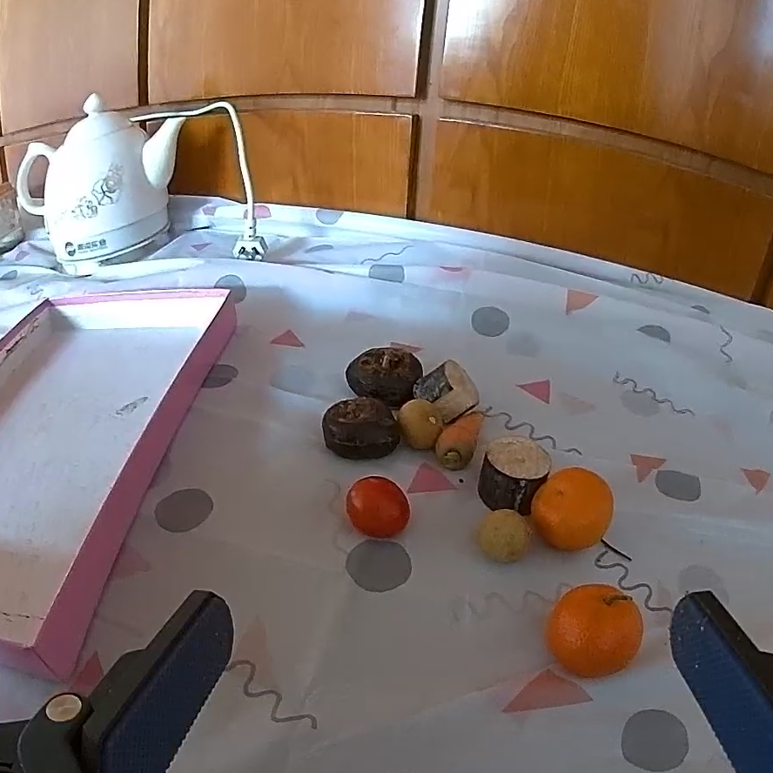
Prompt: Swinging the camera to the right, is the white ceramic kettle lost from view later or earlier than the middle of the current shot?
Response: earlier

Prompt: After a horizontal flip of the picture, would the red tomato at <377, 505> sit further to the right or left than the white ceramic kettle?
Response: left

Prompt: With a dark bar growing down from the image's top, would the red tomato at <377, 505> stay uncovered longer than the white ceramic kettle?
Response: yes

Prompt: Suppose the red tomato at <377, 505> were placed in the white ceramic kettle's spot. Would it appear larger in the camera image than it does now?
Response: no

Prompt: Someone ordered these by distance from the lens, farthest first: the white ceramic kettle, then the red tomato at <377, 505>. Is that wrong or correct?
Response: correct

